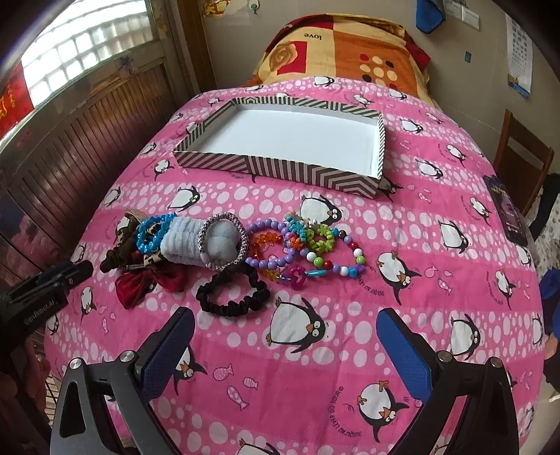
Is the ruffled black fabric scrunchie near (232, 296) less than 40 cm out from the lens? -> Yes.
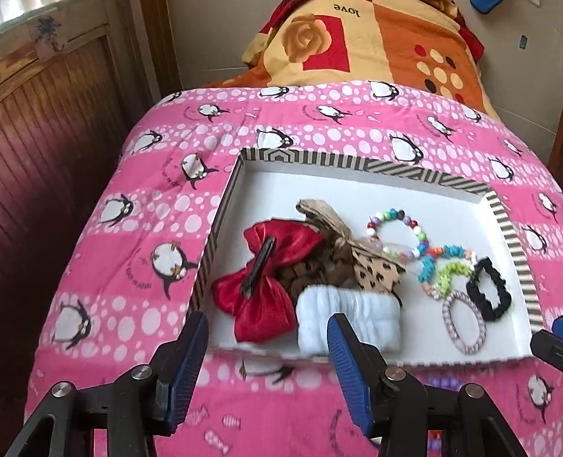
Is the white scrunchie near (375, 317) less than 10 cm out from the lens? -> No.
